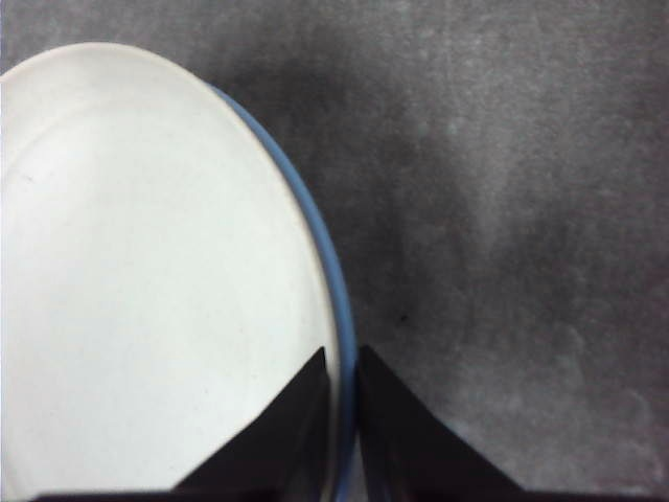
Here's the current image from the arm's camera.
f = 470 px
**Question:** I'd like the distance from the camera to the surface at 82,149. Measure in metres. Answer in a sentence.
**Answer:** Along the camera's viewing axis, the surface at 82,149 is 0.172 m out.

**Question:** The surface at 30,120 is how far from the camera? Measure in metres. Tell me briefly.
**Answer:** The depth of the surface at 30,120 is 0.175 m.

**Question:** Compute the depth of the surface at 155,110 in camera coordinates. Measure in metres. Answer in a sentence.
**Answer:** The z-distance from the camera to the surface at 155,110 is 0.152 m.

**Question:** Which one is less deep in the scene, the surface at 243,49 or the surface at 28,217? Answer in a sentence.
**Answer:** Comparing the surface at 243,49 with the surface at 28,217, the nearer to the camera is the surface at 28,217.

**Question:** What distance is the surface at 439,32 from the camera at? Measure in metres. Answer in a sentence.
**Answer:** The image puts the surface at 439,32 at a depth of 0.183 m.

